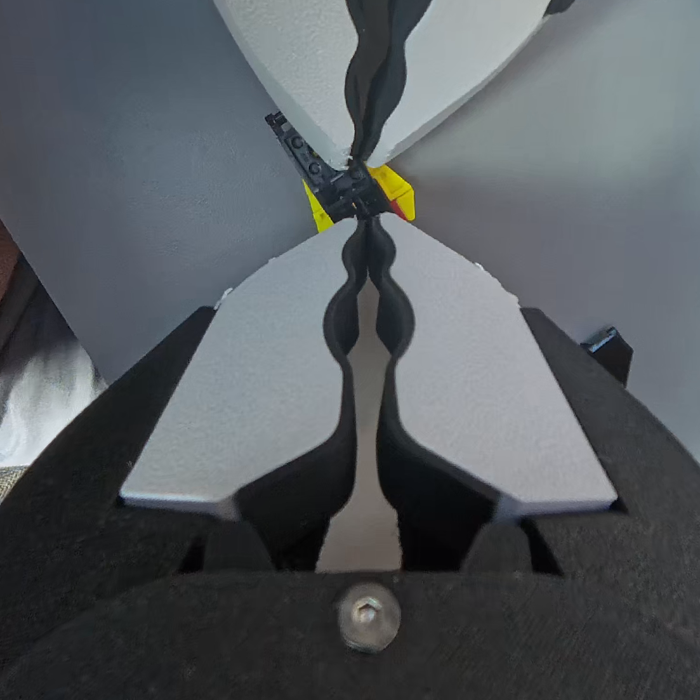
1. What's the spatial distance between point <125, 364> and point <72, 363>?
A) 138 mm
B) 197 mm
A) 138 mm
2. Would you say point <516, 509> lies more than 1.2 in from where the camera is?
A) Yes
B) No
A) Yes
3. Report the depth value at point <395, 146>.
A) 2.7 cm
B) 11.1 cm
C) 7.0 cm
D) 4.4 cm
B) 11.1 cm
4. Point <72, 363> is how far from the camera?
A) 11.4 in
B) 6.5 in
A) 11.4 in
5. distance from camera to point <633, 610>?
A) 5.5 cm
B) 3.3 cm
A) 5.5 cm
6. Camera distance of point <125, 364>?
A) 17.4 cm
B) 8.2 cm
A) 17.4 cm
